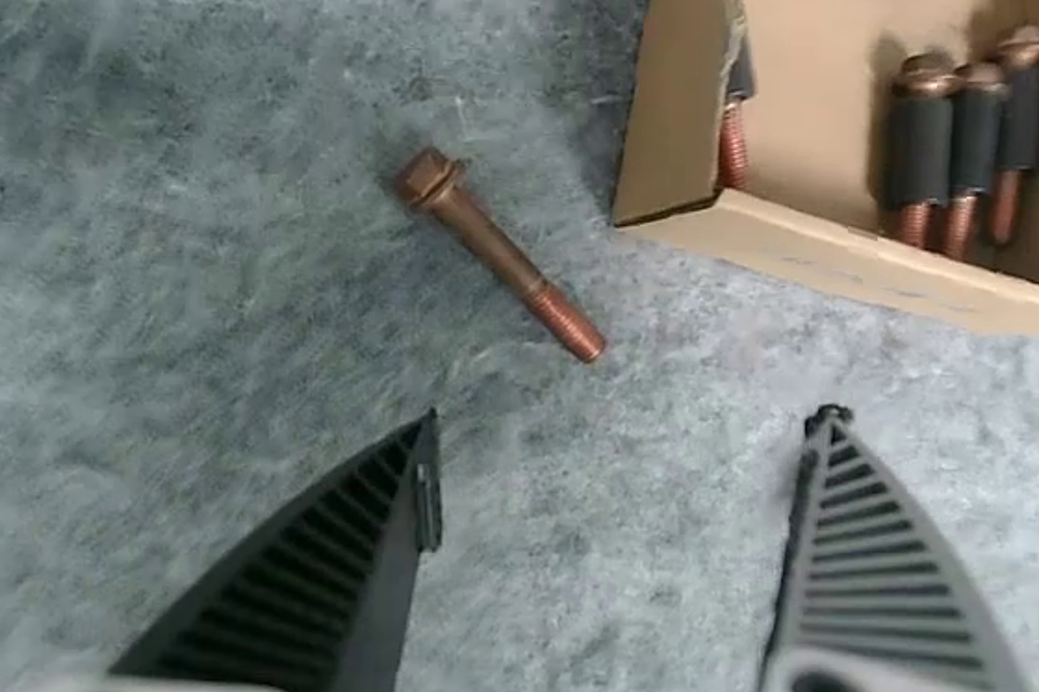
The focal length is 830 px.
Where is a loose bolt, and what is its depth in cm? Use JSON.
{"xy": [498, 255], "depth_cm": 22.3}
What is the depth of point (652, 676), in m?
0.24
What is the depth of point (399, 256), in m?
0.22
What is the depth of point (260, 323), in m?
0.21
